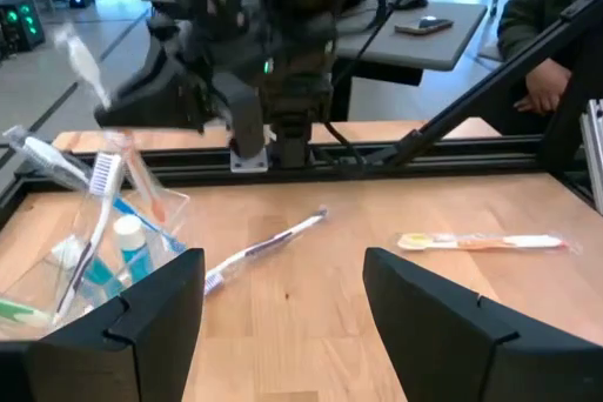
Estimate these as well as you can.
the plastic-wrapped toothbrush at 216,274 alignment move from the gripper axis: left 4 centimetres / down 15 centimetres
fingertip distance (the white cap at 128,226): 22 centimetres
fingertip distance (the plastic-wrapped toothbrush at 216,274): 28 centimetres
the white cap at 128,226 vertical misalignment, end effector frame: down 7 centimetres
